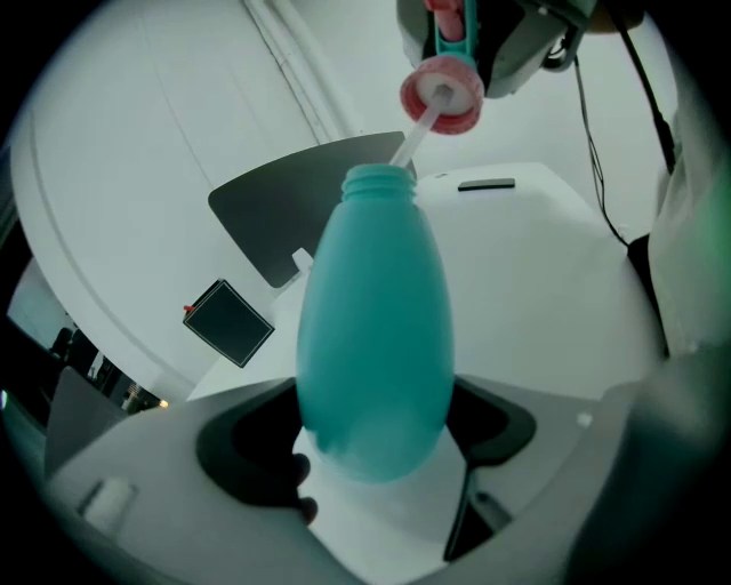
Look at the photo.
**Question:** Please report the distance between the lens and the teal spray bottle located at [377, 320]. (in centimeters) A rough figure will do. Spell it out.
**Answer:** Six centimetres

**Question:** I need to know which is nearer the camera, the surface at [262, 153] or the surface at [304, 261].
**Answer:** The surface at [304, 261]

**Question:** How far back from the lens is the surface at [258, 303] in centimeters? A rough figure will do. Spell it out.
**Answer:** Fifty centimetres

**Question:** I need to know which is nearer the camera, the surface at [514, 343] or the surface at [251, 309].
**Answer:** The surface at [514, 343]

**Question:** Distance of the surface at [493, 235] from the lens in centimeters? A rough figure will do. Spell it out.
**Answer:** Twenty-three centimetres

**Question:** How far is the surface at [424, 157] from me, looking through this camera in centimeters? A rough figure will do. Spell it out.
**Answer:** Seventy-six centimetres

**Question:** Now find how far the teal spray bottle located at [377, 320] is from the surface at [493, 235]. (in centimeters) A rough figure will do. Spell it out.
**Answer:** Twenty-seven centimetres

